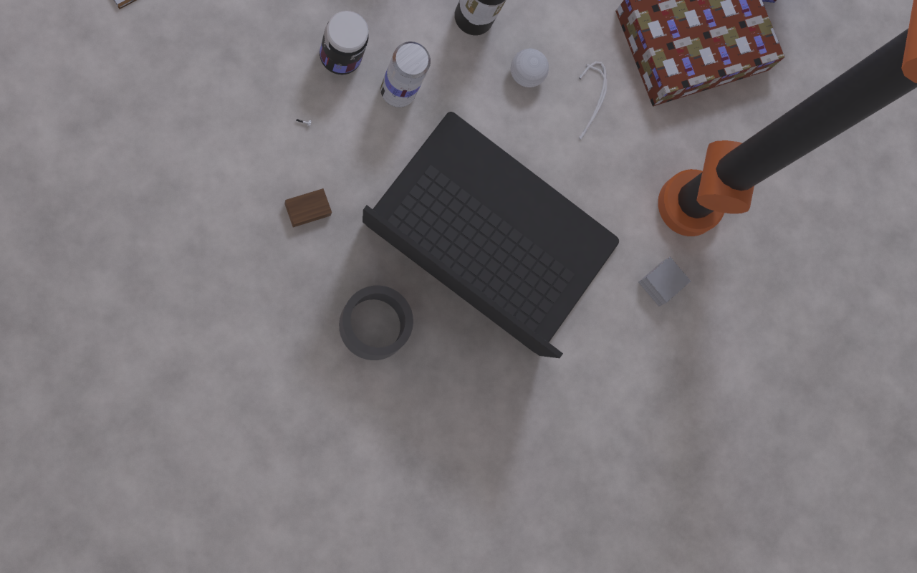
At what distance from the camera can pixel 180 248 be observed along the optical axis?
1854 millimetres

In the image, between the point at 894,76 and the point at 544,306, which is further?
the point at 544,306

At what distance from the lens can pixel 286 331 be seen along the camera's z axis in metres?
1.861

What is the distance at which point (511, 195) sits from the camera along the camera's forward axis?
1948 millimetres

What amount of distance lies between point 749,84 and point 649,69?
18.0cm

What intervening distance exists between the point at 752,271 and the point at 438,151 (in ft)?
1.670

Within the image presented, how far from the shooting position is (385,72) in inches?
74.89

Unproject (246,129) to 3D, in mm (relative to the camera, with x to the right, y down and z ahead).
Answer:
(-303, -224, 1904)

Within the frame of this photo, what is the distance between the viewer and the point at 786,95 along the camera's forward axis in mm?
2077

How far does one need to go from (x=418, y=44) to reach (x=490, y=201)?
25.6 cm

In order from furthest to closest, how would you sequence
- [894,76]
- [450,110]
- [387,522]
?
[450,110]
[387,522]
[894,76]

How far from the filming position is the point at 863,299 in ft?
6.682

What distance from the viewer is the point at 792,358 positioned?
1.997 metres

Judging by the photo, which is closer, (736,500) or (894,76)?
(894,76)

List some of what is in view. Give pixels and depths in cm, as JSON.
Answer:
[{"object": "laptop", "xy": [492, 233], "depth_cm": 193.2}]

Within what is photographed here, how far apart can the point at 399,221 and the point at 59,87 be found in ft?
1.676

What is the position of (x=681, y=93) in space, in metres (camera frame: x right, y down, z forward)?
(0.336, -0.291, 2.011)

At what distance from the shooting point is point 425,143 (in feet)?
6.359
